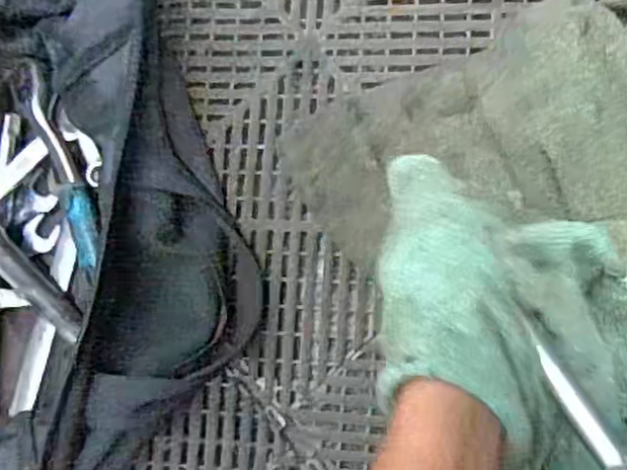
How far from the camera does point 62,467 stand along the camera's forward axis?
46.9 cm

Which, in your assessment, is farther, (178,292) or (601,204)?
(178,292)

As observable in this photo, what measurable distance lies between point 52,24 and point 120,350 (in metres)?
0.248

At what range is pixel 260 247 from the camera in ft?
1.748

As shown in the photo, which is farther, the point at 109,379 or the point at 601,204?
the point at 109,379

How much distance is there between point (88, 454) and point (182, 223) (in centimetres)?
17.0

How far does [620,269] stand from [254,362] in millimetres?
273

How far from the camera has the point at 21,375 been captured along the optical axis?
1.807 feet

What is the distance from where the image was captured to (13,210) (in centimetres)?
56.7

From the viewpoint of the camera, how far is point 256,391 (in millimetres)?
523

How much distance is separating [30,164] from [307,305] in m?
0.245

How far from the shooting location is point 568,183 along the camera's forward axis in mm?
415

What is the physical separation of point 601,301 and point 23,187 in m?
0.435

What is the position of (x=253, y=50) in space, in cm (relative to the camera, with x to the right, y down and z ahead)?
(-4.5, -14.3, 55.8)

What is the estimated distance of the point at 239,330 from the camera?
0.527m

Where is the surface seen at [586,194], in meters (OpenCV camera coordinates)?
(0.167, -0.024, 0.417)

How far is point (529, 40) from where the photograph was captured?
460 mm

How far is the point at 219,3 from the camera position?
0.568m

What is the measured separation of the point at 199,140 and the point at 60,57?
0.116 metres

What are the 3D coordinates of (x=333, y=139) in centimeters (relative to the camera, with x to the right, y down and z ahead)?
(1.6, -7.0, 52.0)
